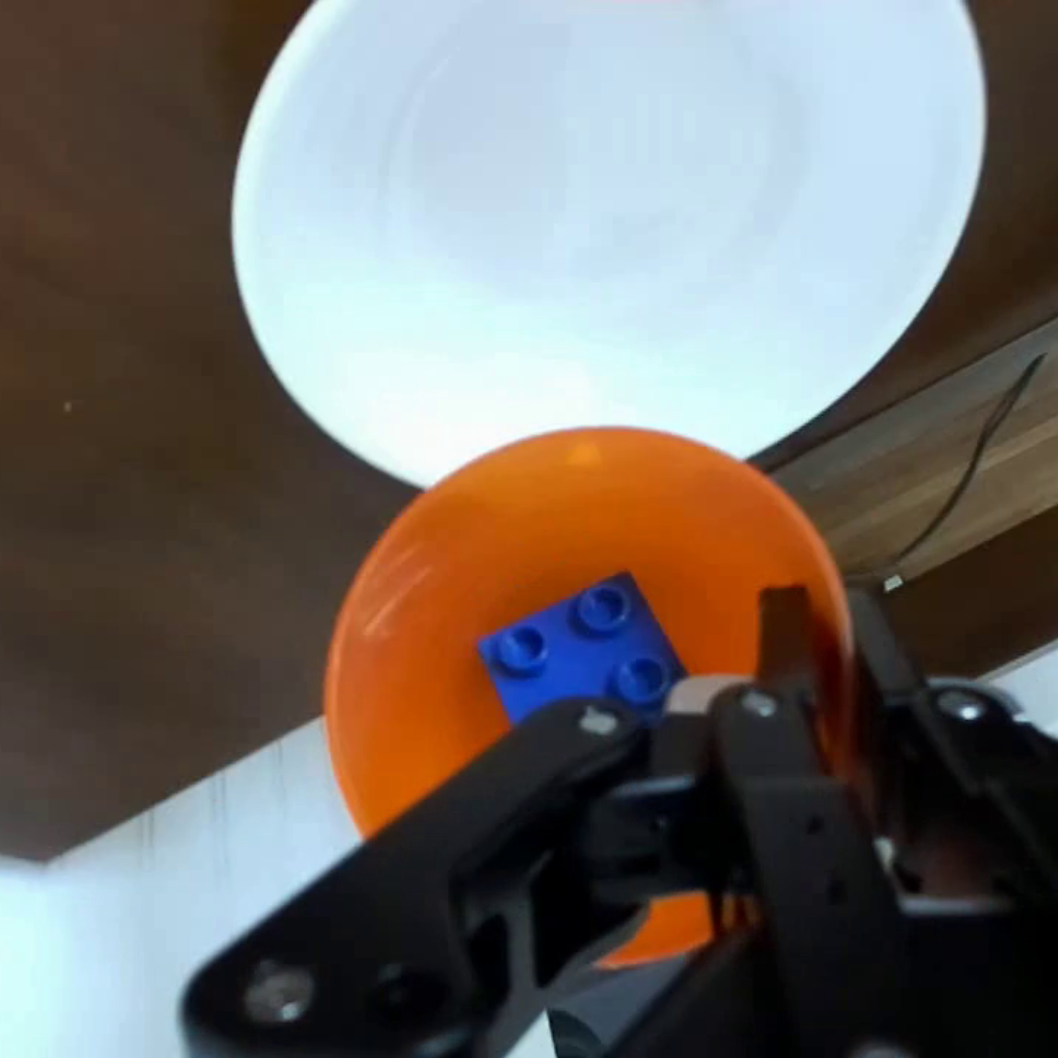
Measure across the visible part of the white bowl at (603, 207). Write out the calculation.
Physical size ≈ 13.4 cm
Opposite edges: (234, 242), (955, 242)
Apparent size = 955 − 234 = 721 px
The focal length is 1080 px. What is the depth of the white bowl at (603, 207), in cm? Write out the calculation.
Depth = focal length × physical size / apparent size = 1080 × 13.4 / 721 = 20.1 cm
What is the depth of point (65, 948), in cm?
40.3
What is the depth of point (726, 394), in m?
0.239
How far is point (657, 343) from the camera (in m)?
0.232
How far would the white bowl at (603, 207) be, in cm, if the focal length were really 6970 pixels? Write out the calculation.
Depth = focal length × physical size / apparent size = 6970 × 13.4 / 721 = 129.5 cm
